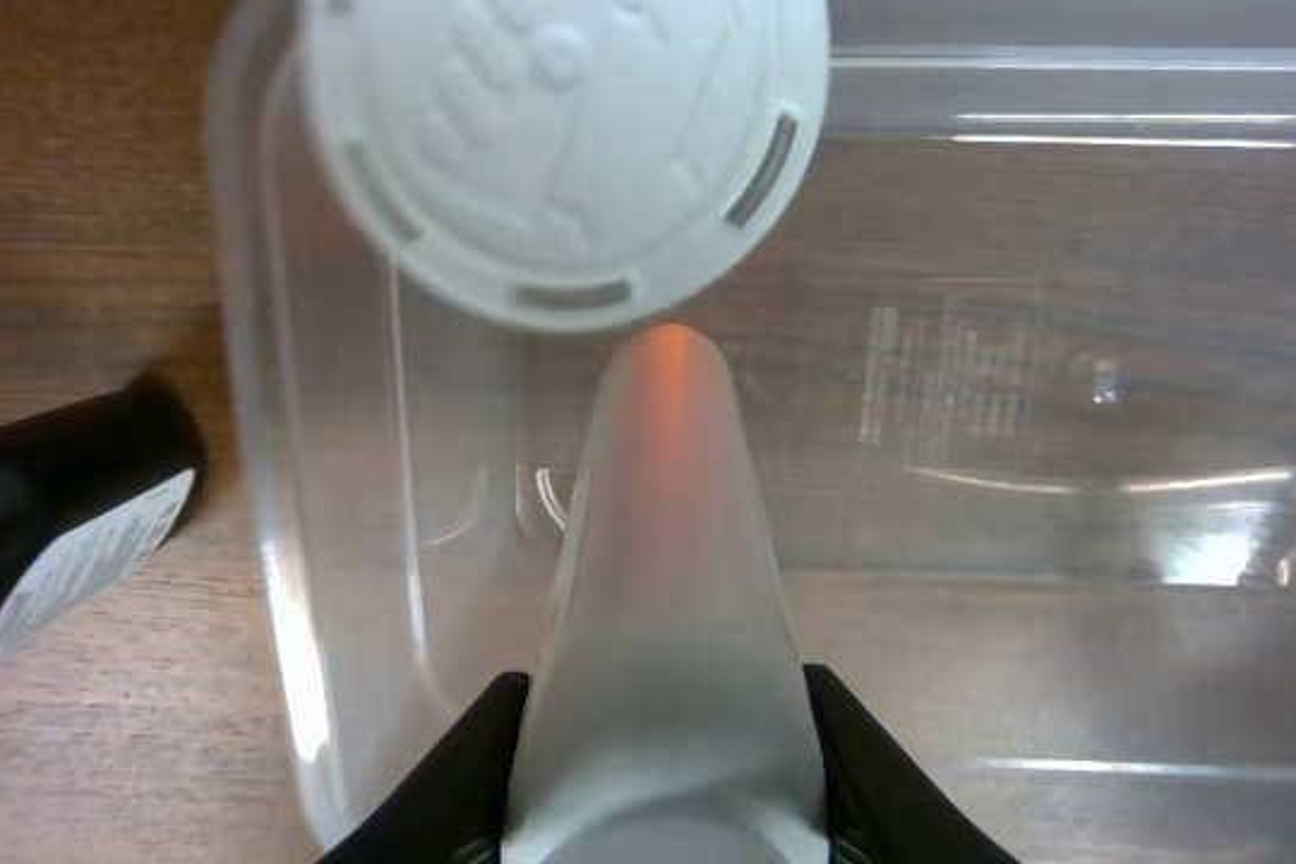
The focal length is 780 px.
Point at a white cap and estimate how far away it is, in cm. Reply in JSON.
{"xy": [565, 140], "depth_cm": 4.9}
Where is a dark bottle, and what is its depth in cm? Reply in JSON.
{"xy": [49, 500], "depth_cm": 15.7}
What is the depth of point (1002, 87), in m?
0.179
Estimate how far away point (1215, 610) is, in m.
0.212
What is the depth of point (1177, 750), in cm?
22.4
